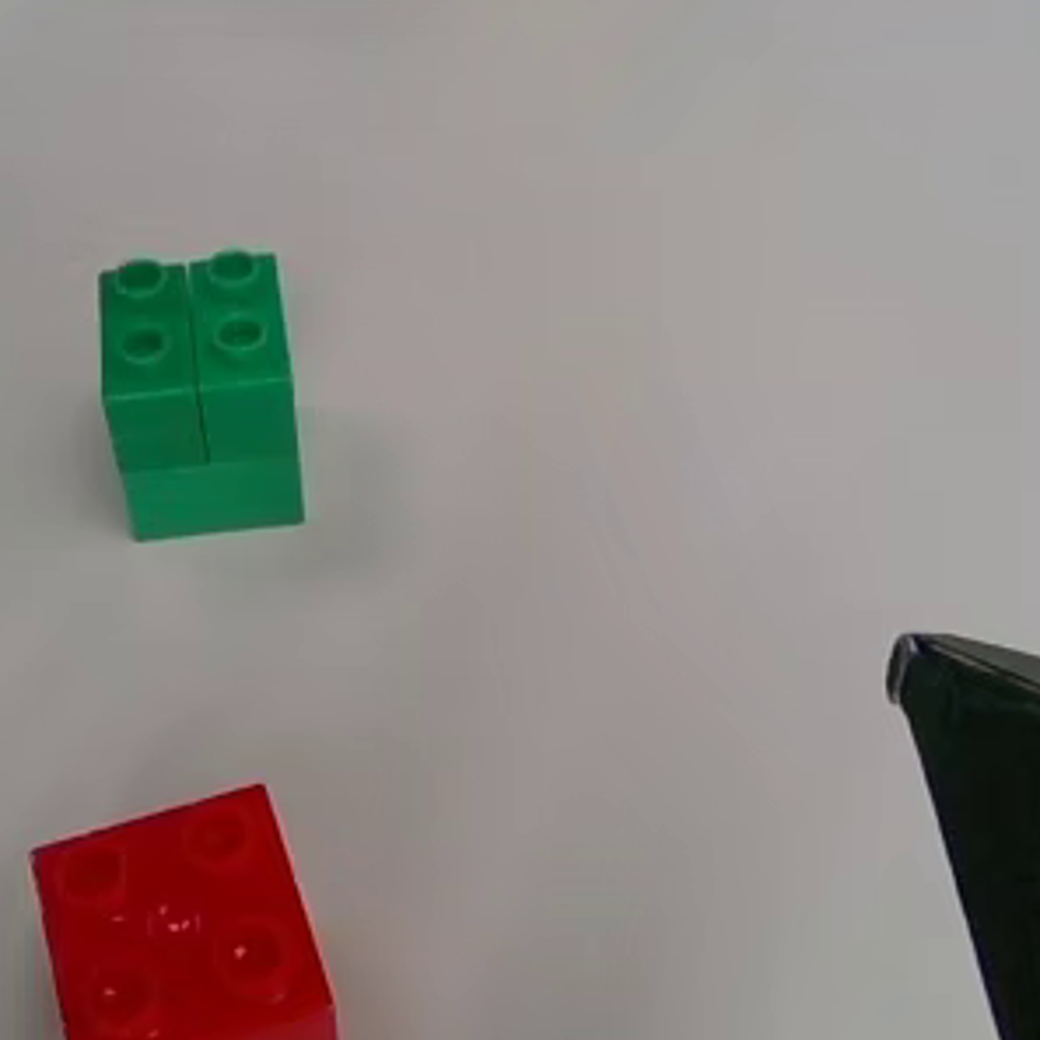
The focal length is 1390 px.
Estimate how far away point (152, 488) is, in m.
0.230
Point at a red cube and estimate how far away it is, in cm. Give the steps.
Location: (190, 982)
Edge pixels: (62, 1014), (314, 940)
Span in the image = sqrt((314 - 62)^2 + (1014 - 940)^2) = 263 px
Actual span: about 2.9 cm
Depth = focal length * actual span / span in the image = 1390 * 2.9 / 263 = 15.3 cm
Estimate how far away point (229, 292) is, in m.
0.221
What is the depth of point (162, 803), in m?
0.209
